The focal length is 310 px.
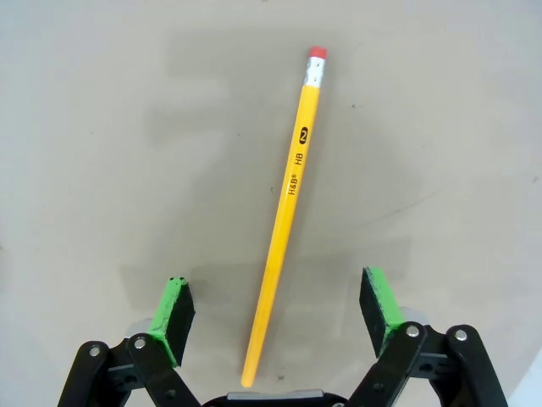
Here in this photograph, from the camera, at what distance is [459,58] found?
125 millimetres

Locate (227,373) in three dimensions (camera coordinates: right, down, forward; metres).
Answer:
(-0.028, 0.104, 0.175)

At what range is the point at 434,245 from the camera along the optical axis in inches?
6.27

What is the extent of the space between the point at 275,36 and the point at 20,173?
0.143 m

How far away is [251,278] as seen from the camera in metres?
0.152

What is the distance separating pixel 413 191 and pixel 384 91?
5.3cm

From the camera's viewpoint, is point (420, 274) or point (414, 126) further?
point (420, 274)

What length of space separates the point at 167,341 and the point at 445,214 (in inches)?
5.96

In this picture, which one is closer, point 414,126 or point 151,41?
point 151,41

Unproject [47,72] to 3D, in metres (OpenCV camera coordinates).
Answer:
(-0.106, -0.065, 0.107)

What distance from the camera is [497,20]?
0.385ft

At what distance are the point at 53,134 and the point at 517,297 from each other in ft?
1.106

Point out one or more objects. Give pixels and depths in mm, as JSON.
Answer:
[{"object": "pencil", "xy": [292, 182], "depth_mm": 133}]

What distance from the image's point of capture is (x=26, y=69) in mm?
104

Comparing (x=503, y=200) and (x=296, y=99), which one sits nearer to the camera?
(x=296, y=99)

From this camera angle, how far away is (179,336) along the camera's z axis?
0.112 metres

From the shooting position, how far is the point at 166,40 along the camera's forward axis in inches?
4.38

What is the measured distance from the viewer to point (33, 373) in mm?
166
